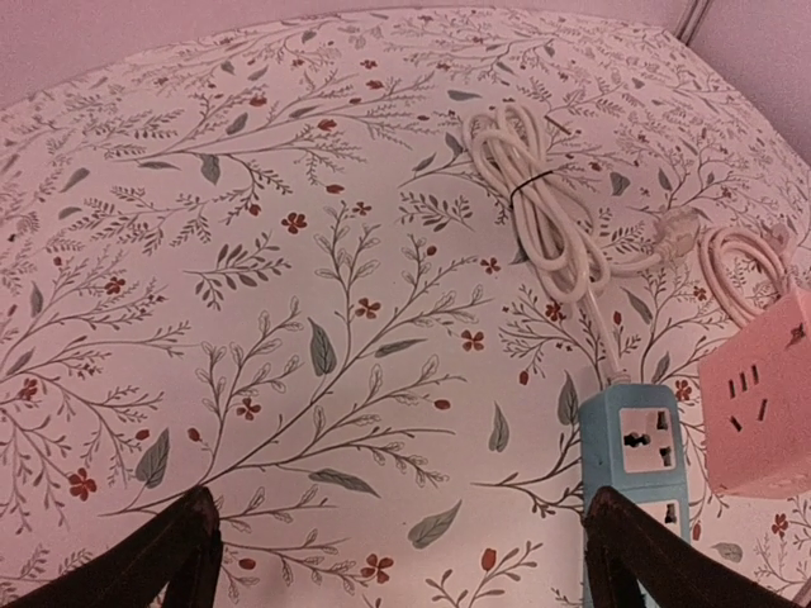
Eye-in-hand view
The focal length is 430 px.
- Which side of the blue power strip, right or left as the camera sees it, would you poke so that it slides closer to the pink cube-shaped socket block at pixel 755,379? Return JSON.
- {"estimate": "left"}
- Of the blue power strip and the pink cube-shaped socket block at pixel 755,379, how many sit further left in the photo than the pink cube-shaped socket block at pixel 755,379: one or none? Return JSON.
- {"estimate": "one"}
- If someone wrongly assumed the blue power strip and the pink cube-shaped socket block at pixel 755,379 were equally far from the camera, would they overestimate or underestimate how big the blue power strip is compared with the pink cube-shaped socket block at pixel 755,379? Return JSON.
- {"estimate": "underestimate"}
